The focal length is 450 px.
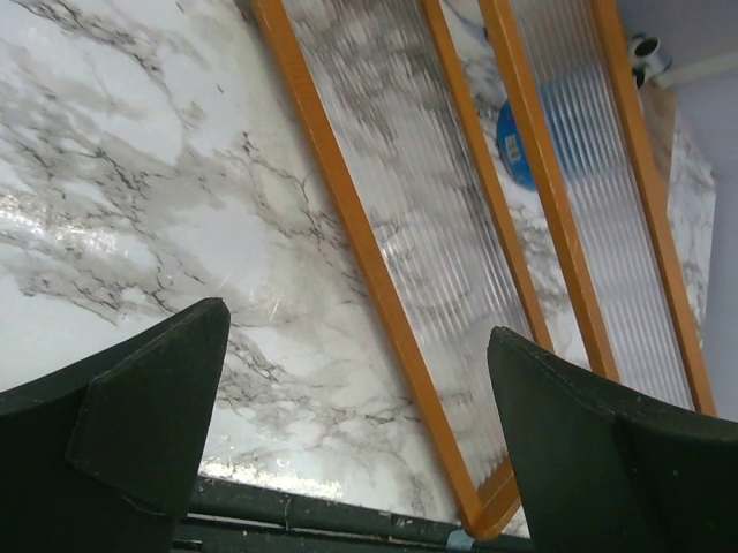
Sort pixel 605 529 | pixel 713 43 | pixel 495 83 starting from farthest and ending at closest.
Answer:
pixel 713 43, pixel 495 83, pixel 605 529

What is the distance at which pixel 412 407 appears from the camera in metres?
0.388

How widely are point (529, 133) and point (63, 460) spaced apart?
0.244 m

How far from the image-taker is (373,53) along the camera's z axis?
38.5 cm

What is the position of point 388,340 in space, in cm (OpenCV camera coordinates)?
(1.3, 4.9, 37.6)

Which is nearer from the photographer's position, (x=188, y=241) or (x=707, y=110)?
(x=188, y=241)

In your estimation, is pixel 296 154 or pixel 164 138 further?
pixel 296 154

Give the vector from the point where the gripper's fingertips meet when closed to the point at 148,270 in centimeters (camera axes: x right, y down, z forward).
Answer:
(-12.9, -2.6, 12.2)

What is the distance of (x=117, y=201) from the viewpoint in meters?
0.264

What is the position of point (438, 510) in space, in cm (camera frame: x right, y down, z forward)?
(6.0, 20.4, 40.0)

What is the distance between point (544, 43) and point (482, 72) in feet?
0.766

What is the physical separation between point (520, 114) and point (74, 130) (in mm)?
249

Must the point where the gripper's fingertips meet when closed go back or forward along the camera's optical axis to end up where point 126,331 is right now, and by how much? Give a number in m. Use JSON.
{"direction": "forward", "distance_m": 0.114}

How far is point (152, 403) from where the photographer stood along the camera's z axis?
0.101m

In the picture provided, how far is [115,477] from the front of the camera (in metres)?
0.087

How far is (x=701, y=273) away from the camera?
821 millimetres

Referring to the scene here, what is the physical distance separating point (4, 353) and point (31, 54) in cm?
16.1

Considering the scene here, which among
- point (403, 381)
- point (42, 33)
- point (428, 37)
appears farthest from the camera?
point (428, 37)

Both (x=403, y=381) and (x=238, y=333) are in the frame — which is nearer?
(x=238, y=333)

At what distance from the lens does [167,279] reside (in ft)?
0.912

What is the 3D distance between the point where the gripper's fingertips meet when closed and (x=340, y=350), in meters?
0.203

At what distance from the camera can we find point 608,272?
0.965 ft

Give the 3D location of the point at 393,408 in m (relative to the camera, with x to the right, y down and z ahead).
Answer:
(0.018, 0.106, 0.377)

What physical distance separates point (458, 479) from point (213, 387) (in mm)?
308

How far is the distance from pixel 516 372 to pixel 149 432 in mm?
90

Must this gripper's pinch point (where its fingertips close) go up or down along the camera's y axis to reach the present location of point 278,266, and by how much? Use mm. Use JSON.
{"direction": "up", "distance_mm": 30}

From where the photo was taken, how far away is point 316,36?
35.2 centimetres
